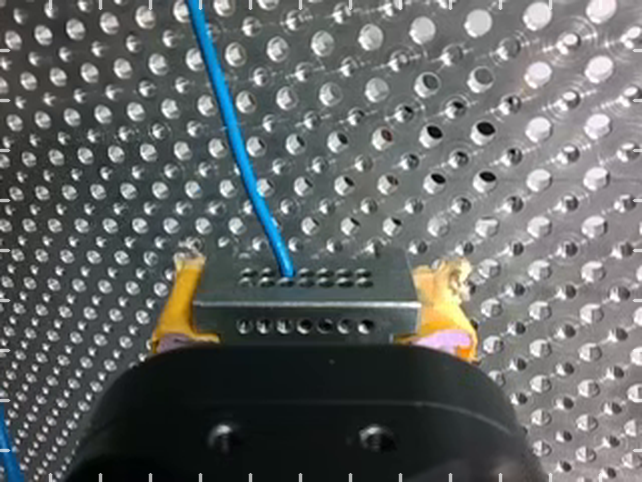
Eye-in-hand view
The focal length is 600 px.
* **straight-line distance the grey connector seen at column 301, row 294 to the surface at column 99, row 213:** 9.6 inches
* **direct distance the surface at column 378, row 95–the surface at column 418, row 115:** 0.7 inches
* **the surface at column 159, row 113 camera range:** 11.2 inches
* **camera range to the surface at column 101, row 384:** 15.9 inches
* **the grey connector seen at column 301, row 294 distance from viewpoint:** 4.6 inches
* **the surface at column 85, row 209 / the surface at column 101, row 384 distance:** 5.4 inches
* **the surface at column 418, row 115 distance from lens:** 9.6 inches
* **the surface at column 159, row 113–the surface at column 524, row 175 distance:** 6.6 inches
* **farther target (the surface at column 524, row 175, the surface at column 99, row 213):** the surface at column 99, row 213
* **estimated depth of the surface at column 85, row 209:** 13.0 inches
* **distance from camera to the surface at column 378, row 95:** 9.6 inches
